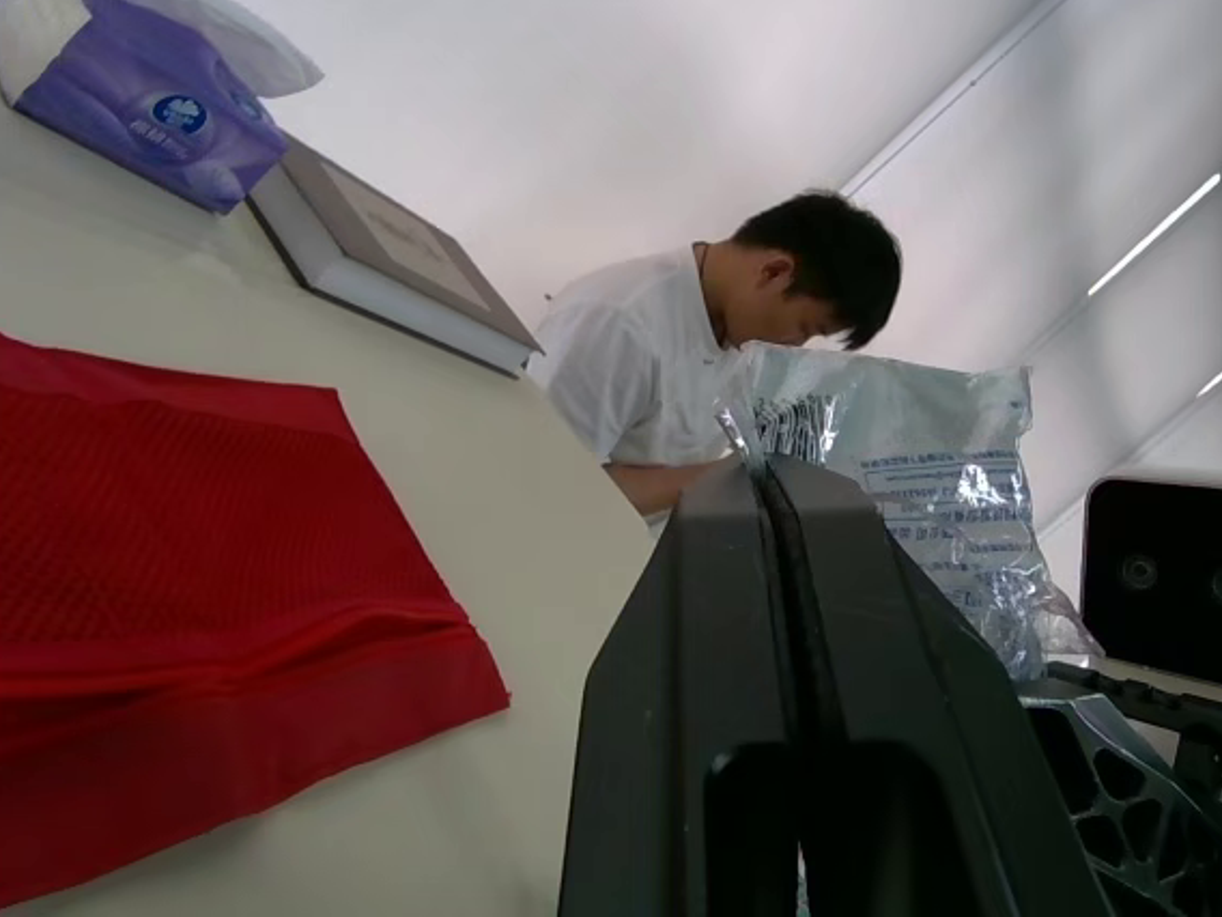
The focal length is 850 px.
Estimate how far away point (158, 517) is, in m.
0.261
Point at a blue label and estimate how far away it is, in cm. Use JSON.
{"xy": [177, 110], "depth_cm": 45.2}
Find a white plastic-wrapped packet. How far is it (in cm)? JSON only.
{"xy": [928, 438], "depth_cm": 12.1}
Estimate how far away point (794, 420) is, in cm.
11.3
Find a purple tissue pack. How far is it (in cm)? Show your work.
Pixel: (140, 89)
Opposite edges: (108, 156), (177, 25)
Size in the image = sqrt((177 - 108)^2 + (156 - 25)^2) = 148 px
Physical size: about 7.9 cm
Depth = focal length * physical size / size in the image = 850 * 7.9 / 148 = 45.4 cm
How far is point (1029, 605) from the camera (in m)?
0.141
